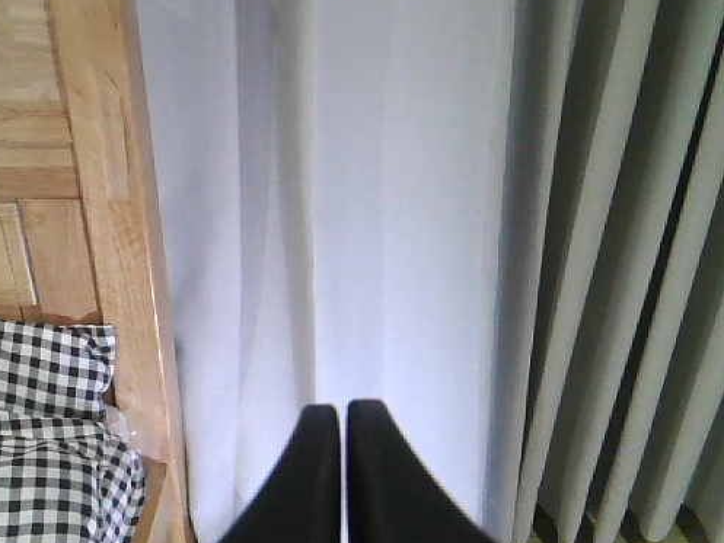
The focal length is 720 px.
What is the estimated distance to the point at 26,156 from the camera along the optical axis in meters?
0.70

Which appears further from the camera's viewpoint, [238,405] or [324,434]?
[238,405]

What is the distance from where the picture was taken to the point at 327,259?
0.82m

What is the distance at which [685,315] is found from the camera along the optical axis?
1.11m

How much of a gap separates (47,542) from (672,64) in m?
0.85

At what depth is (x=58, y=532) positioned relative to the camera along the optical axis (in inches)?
23.76

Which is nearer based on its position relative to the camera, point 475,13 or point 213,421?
point 475,13

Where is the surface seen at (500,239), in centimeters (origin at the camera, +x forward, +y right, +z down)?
(86.7, 16.5, -3.8)

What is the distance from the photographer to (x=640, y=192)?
97.2 centimetres

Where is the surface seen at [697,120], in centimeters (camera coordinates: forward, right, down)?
(91.8, 41.6, -18.9)

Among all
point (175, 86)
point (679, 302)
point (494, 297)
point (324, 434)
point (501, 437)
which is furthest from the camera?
point (501, 437)

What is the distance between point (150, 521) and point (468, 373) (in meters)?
0.42

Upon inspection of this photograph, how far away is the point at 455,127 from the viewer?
81.4 centimetres

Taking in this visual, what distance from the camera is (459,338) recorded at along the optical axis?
0.91 metres

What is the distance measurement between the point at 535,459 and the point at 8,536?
80.2 centimetres

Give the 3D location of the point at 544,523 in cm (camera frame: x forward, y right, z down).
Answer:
(130.3, 32.3, 44.9)

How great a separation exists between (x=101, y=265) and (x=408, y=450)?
706mm

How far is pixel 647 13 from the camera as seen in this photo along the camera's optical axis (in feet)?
2.78

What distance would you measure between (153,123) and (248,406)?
37.5cm

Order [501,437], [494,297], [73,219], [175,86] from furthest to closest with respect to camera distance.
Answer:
[501,437]
[494,297]
[175,86]
[73,219]

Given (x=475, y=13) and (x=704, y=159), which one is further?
(x=704, y=159)

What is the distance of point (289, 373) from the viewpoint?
2.966 feet

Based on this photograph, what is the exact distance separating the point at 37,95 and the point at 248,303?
348 millimetres
